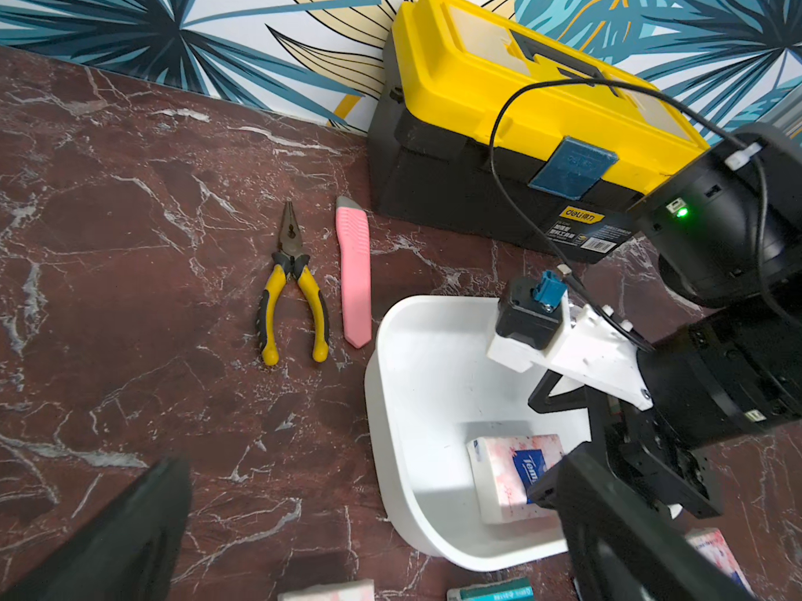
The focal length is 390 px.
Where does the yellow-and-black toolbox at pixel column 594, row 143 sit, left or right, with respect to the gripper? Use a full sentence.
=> To line up with the yellow-and-black toolbox at pixel column 594, row 143, the gripper must shift right.
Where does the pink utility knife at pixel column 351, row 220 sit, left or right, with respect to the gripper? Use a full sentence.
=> To line up with the pink utility knife at pixel column 351, row 220, the gripper must shift left.
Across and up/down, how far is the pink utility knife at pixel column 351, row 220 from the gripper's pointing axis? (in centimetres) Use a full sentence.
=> To line the gripper up with the pink utility knife at pixel column 351, row 220 in its own frame, it should move 2.1 cm left and 6.6 cm down.
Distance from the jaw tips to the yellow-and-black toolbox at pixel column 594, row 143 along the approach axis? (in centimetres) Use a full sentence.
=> The gripper's remaining advance to be level with the yellow-and-black toolbox at pixel column 594, row 143 is 31.2 cm.
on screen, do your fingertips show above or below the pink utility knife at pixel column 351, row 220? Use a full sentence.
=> In the camera image, the fingertips are below the pink utility knife at pixel column 351, row 220.
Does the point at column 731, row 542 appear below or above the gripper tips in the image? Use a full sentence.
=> In the image, the point at column 731, row 542 is below the gripper tips.
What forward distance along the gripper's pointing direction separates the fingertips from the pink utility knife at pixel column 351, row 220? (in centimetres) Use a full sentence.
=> In the gripper's forward direction, the gap from the tips to the pink utility knife at pixel column 351, row 220 measures 30.8 cm.
